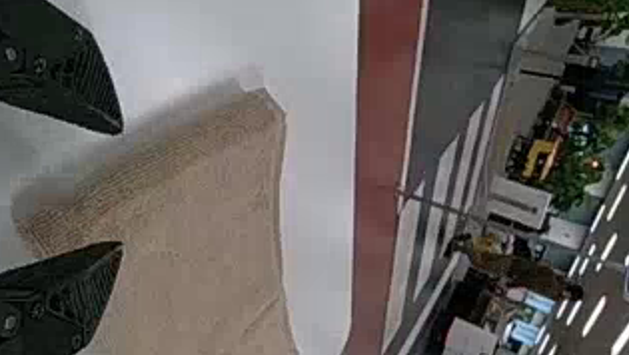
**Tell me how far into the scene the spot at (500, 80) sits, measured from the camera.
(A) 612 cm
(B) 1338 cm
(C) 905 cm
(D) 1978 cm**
A

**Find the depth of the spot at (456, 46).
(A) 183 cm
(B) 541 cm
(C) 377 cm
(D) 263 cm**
C

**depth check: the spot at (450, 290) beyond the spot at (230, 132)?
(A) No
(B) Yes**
B

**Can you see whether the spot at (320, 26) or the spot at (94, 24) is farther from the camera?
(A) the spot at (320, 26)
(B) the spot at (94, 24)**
A

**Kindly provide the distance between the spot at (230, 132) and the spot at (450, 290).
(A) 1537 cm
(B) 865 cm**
B

